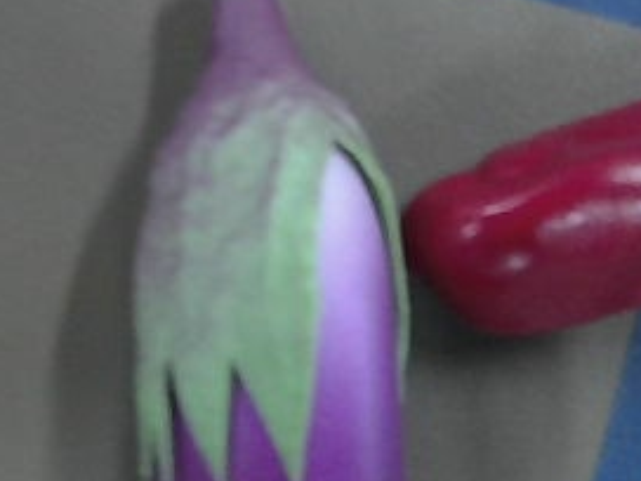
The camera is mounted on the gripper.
larger camera distance the surface at [550, 8] or the surface at [364, 262]:
the surface at [550, 8]
larger camera distance the surface at [64, 22] or the surface at [291, 267]:
the surface at [64, 22]
the surface at [41, 201] z distance from camera:
17.2 centimeters
the surface at [93, 159] depth value:
17.2 centimeters
the surface at [536, 267] depth value:
16.1 centimeters
true distance the surface at [64, 22] to the surface at [41, 201]:
2.9 centimeters
